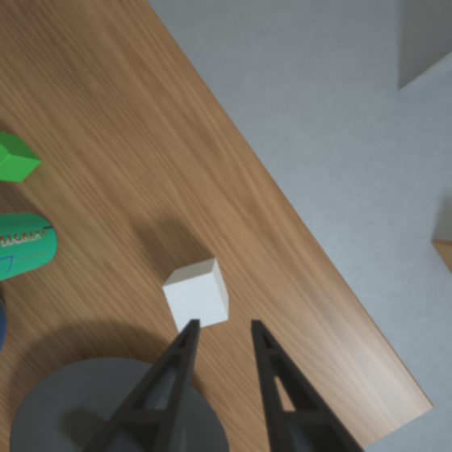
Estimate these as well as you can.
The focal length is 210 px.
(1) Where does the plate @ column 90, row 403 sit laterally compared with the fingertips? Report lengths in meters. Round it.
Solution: 0.14 meters left
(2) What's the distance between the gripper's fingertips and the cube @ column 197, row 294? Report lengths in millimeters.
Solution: approx. 77 millimeters
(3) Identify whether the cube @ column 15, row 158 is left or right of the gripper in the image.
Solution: left
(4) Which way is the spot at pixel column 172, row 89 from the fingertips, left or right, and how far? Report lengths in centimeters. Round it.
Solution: 5 centimeters left
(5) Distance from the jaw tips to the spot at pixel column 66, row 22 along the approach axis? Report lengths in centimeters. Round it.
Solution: approx. 12 centimeters
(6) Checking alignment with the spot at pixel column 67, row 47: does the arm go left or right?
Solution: left
